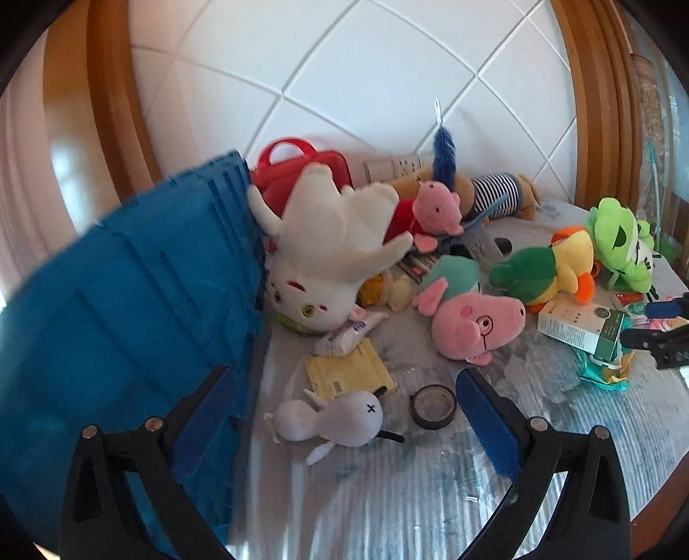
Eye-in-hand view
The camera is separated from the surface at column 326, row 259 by 356 mm.
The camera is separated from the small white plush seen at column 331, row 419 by 265 mm.
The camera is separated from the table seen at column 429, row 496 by 203 mm.
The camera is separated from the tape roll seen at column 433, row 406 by 282 mm.
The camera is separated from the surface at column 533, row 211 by 590 mm.
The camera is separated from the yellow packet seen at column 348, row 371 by 352 mm.
